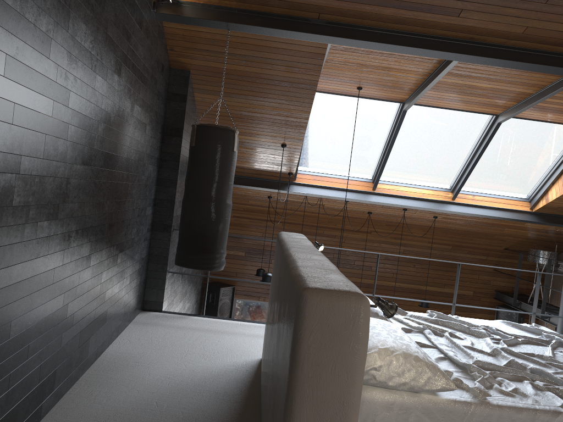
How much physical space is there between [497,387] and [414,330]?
91cm

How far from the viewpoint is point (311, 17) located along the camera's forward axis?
170 inches

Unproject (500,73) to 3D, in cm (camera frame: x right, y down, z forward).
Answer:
(240, -149, 534)

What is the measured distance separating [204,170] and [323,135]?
345cm

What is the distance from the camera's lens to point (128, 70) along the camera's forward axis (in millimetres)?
3624

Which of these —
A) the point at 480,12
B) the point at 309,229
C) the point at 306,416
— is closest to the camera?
the point at 306,416

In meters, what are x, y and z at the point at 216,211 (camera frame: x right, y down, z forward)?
(-0.56, 0.01, 4.22)

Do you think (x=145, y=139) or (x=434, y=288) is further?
(x=434, y=288)

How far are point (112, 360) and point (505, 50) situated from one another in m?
4.28

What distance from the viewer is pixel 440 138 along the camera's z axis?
7193mm

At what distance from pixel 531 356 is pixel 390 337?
119 cm

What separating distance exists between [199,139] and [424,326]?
2.36m

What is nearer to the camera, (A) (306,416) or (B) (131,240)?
(A) (306,416)

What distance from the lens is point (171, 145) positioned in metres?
5.25

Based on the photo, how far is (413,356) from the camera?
7.06ft

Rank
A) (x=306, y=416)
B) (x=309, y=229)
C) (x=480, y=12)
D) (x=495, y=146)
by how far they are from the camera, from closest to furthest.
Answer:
(x=306, y=416) < (x=480, y=12) < (x=495, y=146) < (x=309, y=229)

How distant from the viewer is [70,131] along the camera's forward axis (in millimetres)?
2624

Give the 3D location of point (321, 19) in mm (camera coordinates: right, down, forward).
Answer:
(358, -1690, 4324)

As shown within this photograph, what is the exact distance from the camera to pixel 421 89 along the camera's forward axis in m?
5.92

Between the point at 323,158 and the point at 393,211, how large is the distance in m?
1.77

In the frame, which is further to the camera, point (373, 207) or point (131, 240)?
point (373, 207)

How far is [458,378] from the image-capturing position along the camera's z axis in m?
2.27

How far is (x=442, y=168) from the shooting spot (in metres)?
7.68
